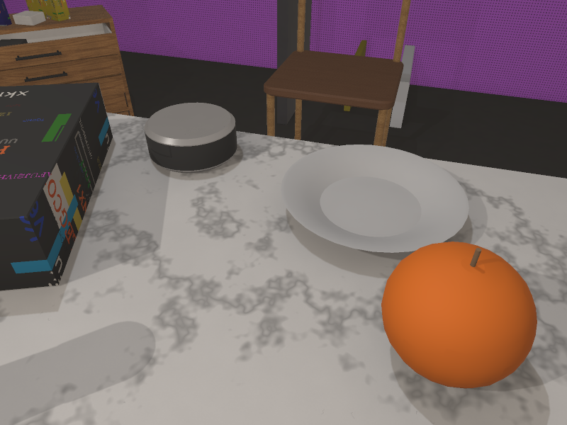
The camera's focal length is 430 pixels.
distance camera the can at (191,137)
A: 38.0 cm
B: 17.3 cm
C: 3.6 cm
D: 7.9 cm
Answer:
A
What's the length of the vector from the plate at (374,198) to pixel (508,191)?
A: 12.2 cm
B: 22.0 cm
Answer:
A
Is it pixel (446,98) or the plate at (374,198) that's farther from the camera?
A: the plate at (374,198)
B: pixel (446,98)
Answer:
B
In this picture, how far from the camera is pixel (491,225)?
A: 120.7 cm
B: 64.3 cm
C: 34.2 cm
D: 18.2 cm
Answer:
C
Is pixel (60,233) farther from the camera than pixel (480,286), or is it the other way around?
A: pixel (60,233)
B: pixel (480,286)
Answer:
A
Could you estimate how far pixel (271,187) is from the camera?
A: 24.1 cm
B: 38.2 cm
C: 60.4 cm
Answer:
B
